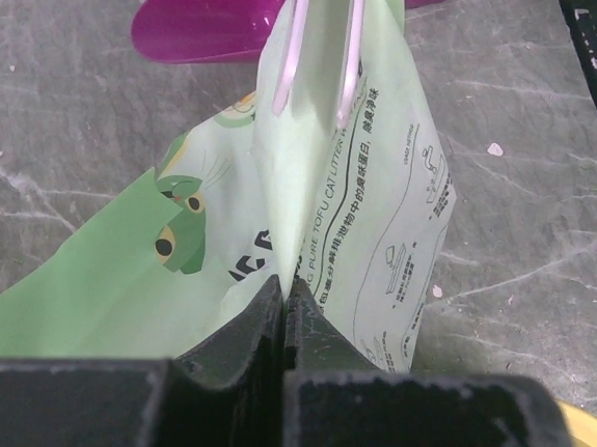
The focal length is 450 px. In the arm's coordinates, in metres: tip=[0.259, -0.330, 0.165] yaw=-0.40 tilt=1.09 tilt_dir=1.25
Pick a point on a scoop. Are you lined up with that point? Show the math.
Scoop: pixel (204, 23)
Where the gripper would land, going straight down: (334, 308)
Error right in the picture ≈ -0.087 m
Error up in the picture ≈ 0.196 m
Picture right, in the arm's axes = (cos(yaw), sin(yaw)) = (cos(-0.40), sin(-0.40)) = (0.921, -0.389)
Picture up, in the arm's axes = (-sin(yaw), cos(yaw)) = (0.389, 0.921)
Move = error right * picture right + error up * picture up = -0.087 * (0.921, -0.389) + 0.196 * (0.389, 0.921) = (-0.004, 0.214) m
Target = tip + move = (0.259, -0.330) + (-0.004, 0.214) = (0.255, -0.116) m
Length of the move = sqrt((-0.004)^2 + 0.214^2) = 0.214 m
Lined up (within 0.02 m)? 0.214 >= 0.02, so no
